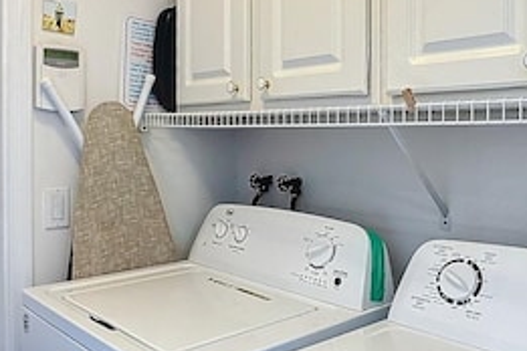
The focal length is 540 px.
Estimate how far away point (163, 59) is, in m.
1.92
